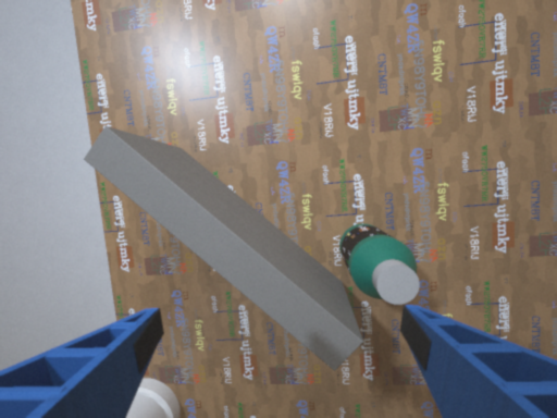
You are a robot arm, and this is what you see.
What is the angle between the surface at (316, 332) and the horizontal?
0 degrees.
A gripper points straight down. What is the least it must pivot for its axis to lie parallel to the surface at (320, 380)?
90 degrees.
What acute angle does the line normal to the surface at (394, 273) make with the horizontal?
90 degrees.
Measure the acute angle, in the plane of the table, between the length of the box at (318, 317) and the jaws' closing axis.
40 degrees.
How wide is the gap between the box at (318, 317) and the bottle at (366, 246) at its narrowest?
0.02 m.
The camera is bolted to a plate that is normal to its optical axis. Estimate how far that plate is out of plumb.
82 degrees.
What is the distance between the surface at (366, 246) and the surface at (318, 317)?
0.07 m.
